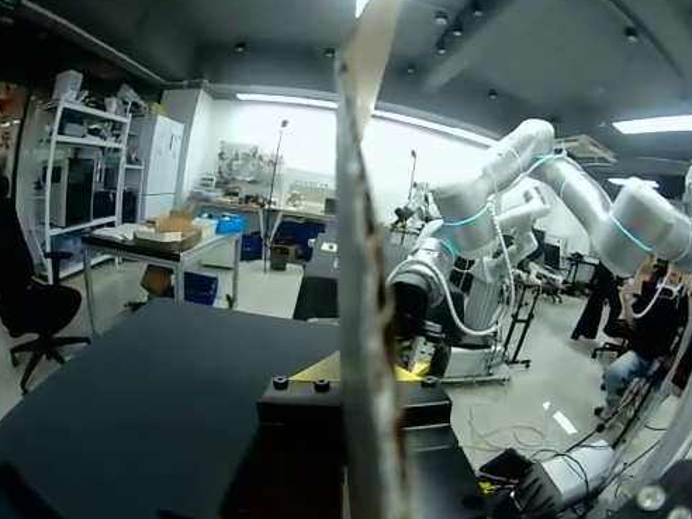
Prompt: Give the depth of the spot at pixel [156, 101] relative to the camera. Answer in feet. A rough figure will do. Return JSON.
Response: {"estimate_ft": 12}

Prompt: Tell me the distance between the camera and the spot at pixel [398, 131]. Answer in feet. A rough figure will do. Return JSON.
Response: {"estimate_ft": 15}

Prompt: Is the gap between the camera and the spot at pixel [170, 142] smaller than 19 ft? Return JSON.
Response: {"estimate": true}

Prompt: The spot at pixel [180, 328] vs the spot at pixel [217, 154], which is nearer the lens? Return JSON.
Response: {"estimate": "spot at pixel [180, 328]"}

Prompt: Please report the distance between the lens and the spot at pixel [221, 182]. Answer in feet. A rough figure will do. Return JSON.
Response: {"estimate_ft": 15}

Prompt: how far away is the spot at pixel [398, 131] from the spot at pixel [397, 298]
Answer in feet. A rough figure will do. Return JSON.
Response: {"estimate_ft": 16}

